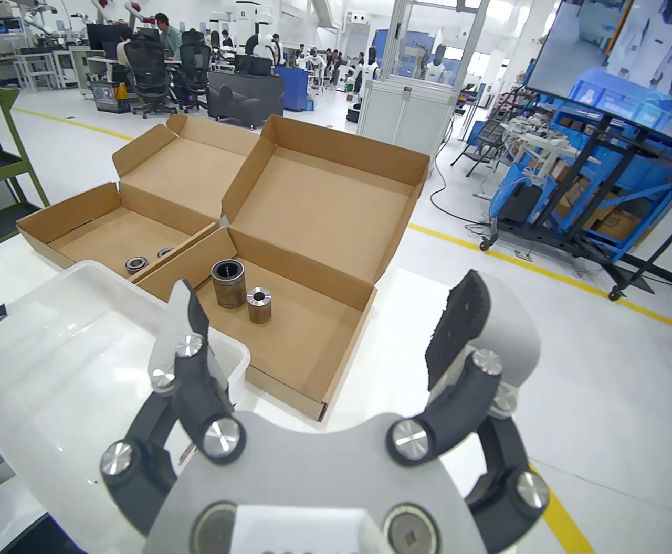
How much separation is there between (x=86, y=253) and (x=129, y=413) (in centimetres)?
35.9

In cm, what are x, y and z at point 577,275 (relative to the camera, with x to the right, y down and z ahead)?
(168.7, 7.7, 156.9)

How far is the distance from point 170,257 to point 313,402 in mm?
330

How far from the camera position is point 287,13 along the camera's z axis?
12.943ft

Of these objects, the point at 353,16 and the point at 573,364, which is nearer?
the point at 573,364

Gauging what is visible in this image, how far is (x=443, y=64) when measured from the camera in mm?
2209

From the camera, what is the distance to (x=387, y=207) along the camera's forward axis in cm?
45.1

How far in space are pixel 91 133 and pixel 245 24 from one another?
197.6cm

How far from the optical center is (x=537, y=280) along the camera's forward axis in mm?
1466

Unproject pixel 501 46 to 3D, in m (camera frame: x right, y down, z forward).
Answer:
(2.986, -3.726, 3.925)

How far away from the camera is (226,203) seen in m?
0.462

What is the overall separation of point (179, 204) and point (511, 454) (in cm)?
61.8

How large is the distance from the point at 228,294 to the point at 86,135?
3.192 metres

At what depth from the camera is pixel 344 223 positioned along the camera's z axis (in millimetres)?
456

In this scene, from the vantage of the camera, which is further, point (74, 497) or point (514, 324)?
point (74, 497)

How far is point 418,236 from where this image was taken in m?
1.672

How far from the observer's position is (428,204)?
2036mm

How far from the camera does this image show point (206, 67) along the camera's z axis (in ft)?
9.703

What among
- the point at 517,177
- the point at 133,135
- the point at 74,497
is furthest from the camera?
the point at 133,135

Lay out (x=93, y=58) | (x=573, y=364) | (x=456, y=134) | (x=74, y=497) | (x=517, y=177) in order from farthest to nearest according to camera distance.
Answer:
(x=456, y=134)
(x=93, y=58)
(x=517, y=177)
(x=573, y=364)
(x=74, y=497)

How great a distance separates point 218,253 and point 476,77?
5831mm

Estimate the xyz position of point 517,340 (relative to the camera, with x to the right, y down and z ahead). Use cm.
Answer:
(5.9, 2.4, 7.5)

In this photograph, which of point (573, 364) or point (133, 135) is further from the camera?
point (133, 135)
